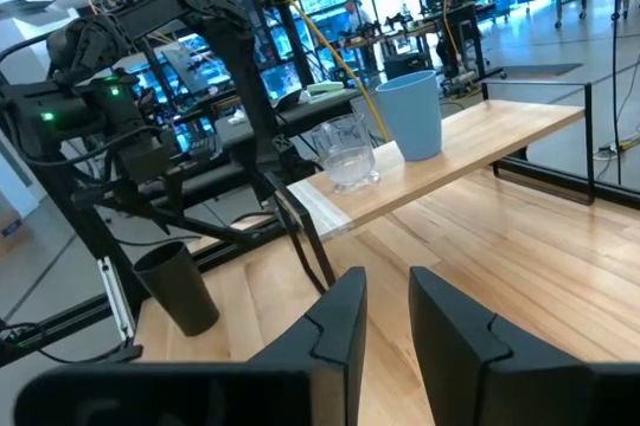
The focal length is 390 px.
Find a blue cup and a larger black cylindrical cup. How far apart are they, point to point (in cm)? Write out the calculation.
Blue cup: at (408, 95), depth ≈ 47.5 cm
Larger black cylindrical cup: at (165, 268), depth ≈ 54.0 cm
Difference in the image plane ≈ 40.2 cm
Depth difference = 54.0 - 47.5 = 6.5 cm
Straight-line distance = √(difference in the image plane² + depth difference²) = √(40.2² + 6.5²) = 40.7 cm
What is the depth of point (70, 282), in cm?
271.8
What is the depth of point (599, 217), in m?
0.539
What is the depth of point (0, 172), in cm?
425.3
